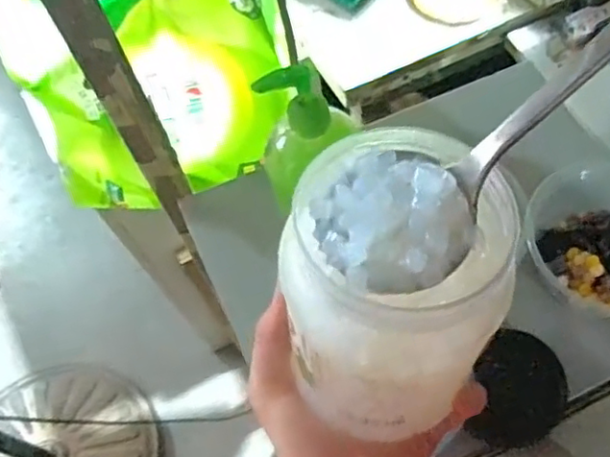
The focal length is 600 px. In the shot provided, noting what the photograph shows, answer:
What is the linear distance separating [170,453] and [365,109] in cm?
89.4

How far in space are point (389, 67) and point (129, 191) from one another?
338 mm

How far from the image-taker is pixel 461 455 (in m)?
0.432

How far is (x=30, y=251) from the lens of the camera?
1.629 metres

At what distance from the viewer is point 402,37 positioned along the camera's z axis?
2.488ft

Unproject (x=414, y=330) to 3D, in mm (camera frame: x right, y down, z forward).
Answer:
(42, 39, 218)

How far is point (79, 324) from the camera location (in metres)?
1.518

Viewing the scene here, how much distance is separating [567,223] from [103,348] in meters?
1.251

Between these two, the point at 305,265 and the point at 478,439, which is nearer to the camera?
the point at 305,265

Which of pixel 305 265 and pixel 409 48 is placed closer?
pixel 305 265

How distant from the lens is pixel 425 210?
0.224 metres

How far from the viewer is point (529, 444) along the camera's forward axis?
0.424 metres

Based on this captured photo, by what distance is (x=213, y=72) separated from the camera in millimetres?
664

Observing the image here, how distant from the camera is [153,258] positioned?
39.05 inches

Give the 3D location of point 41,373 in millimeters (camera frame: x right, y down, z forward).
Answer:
(-568, 333, 1410)

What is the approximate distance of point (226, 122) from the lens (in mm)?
711

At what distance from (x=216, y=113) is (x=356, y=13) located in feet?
0.732

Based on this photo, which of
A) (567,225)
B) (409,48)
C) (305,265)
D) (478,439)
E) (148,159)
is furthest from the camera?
(409,48)

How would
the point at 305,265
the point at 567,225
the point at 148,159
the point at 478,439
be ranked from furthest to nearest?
the point at 148,159
the point at 567,225
the point at 478,439
the point at 305,265

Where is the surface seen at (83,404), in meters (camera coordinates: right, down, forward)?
(-0.461, 0.385, 1.337)

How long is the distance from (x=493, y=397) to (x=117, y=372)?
1.169 m

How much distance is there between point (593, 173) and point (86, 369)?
123.5 cm

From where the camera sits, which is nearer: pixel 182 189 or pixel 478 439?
pixel 478 439
